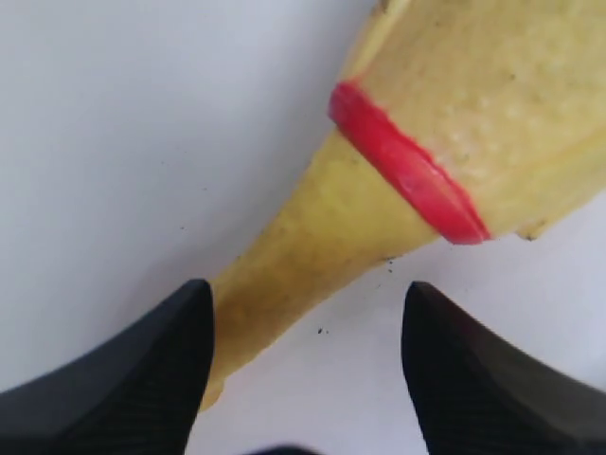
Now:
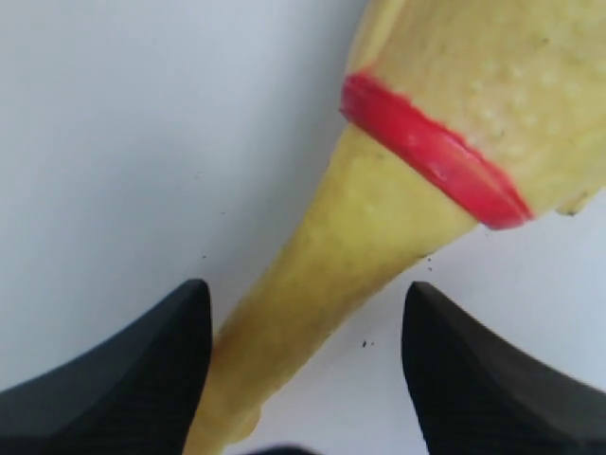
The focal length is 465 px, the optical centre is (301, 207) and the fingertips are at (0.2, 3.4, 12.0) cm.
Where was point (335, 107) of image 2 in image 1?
[323, 109]
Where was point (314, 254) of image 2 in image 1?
[287, 244]
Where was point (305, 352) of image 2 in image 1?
[268, 333]
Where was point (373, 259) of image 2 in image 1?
[340, 256]
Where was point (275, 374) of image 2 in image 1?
[234, 352]
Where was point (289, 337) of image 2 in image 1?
[251, 319]
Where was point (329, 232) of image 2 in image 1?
[302, 226]
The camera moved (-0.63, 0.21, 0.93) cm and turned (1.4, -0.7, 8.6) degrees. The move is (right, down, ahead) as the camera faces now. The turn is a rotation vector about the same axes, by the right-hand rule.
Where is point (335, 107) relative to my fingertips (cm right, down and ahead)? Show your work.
Match in image 1: (323, 109)
Lens distortion: small
Corrected for the turn = (323, 109) rotated by (-1.4, 0.7, -8.6) degrees = (315, 118)
Parallax in x = 315 - 335 = -20 px
Pixels from centre = 315 - 301 = 14 px
Depth = (focal length * move right - pixels from centre * move ahead) / parallax = (465 * (-0.63) - 14 * 0.93) / (-20) = (-292.95 - 13.02) / (-20) = -305.97 / (-20) = 15.3 cm
Right of the camera = (x - centre x) * depth / focal length = (335 - 301) * 15.3 / 465 = 1.1 cm
Down from the camera = (y - centre y) * depth / focal length = (107 - 207) * 15.3 / 465 = -3.3 cm
Offset = (right, down, depth) - fingertips = (1.1, -3.3, 15.3) - (0.2, 3.4, 12.0) = (0.9, -6.7, 3.3) cm
Between the fingers? no
